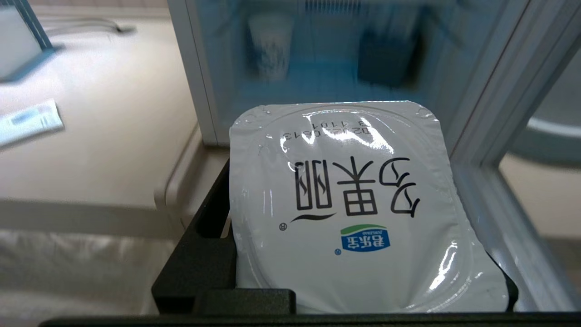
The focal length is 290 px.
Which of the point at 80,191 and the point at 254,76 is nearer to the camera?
the point at 80,191

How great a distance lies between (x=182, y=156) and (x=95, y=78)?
38.3 centimetres

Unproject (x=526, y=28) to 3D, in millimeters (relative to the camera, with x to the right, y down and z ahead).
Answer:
(203, -118, 253)

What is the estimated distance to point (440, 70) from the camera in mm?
404

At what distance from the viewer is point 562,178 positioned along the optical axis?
427mm

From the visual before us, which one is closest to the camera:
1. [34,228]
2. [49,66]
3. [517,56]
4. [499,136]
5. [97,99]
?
[517,56]

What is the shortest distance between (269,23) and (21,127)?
45.8 cm

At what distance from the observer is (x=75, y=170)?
436 millimetres

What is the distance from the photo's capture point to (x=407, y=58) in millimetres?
449

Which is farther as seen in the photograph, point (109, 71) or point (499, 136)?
point (109, 71)

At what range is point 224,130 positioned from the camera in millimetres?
437

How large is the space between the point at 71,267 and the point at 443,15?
965mm

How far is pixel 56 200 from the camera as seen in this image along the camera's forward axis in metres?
0.396

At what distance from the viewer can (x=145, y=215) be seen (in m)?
0.401

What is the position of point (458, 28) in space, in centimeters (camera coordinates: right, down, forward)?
(20.5, -16.7, 35.7)

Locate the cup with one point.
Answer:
(358, 205)

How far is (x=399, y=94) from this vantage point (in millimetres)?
482

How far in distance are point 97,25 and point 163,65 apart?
1.202ft
